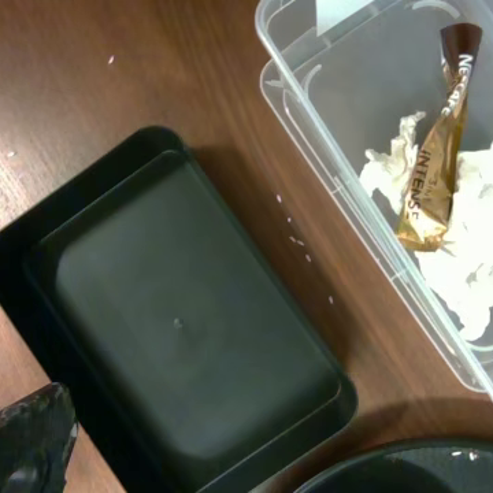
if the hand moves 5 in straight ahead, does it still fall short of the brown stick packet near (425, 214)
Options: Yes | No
Yes
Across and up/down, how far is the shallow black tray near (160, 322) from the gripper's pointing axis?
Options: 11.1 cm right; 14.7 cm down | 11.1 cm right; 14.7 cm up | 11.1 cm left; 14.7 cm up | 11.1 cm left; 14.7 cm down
11.1 cm left; 14.7 cm down
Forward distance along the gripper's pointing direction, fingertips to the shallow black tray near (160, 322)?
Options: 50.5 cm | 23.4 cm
23.4 cm
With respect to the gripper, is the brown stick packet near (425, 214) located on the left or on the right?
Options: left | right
right
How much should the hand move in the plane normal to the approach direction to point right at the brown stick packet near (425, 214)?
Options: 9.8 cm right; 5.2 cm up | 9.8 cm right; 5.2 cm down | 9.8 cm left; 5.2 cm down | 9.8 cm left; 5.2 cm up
9.8 cm right; 5.2 cm down
